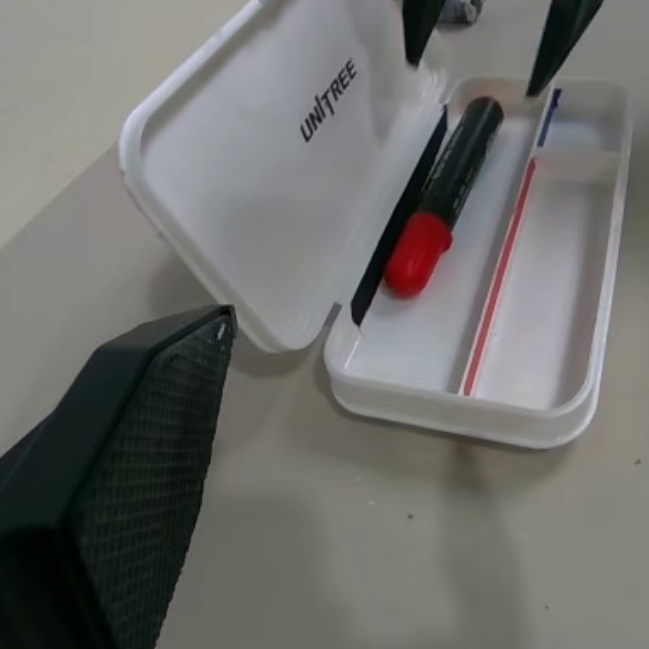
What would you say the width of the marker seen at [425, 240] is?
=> About 1.6 cm.
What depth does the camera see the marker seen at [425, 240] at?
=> Estimated at 24.5 cm.
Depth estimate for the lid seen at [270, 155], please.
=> Estimated at 21.0 cm.
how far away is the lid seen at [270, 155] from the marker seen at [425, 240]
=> roughly 6.5 cm
